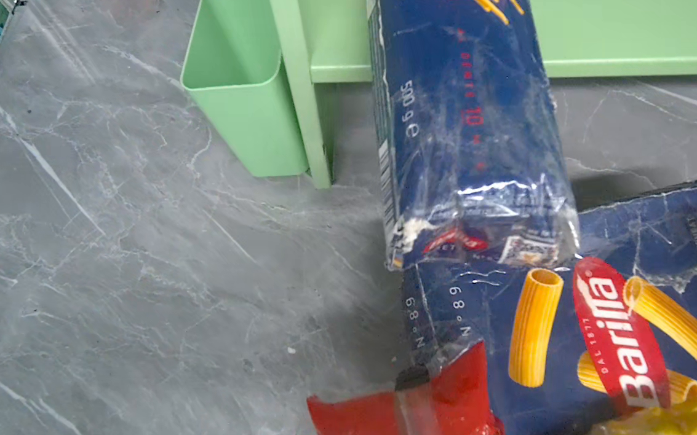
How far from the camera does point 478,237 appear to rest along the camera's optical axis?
14.6 centimetres

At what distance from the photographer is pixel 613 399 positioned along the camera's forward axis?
7.76 inches

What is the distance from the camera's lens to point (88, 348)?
0.958ft

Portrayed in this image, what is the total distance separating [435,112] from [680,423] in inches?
6.50

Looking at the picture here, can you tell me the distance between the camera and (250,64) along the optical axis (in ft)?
1.09

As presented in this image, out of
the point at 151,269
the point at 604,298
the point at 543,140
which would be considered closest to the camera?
the point at 543,140

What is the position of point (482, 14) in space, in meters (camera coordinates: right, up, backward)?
(0.053, 0.075, -0.165)

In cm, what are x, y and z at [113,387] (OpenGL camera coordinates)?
(-15.7, -10.7, -27.9)

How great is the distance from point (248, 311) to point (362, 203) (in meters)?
0.11

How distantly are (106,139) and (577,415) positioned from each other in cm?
40.2

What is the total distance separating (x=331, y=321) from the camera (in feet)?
0.94

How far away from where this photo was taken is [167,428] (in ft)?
0.87

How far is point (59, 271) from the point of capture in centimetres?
32.1

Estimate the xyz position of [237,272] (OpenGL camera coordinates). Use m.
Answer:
(-0.082, -0.039, -0.308)

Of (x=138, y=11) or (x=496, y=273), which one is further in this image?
(x=138, y=11)

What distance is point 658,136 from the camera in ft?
1.08

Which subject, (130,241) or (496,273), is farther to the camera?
(130,241)

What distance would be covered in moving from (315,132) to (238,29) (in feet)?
0.36

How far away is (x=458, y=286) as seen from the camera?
22.6 centimetres

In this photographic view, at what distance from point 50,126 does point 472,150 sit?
1.311 ft

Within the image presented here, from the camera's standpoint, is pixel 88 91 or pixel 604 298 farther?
pixel 88 91

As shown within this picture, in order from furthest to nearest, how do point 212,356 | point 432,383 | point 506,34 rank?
1. point 212,356
2. point 432,383
3. point 506,34
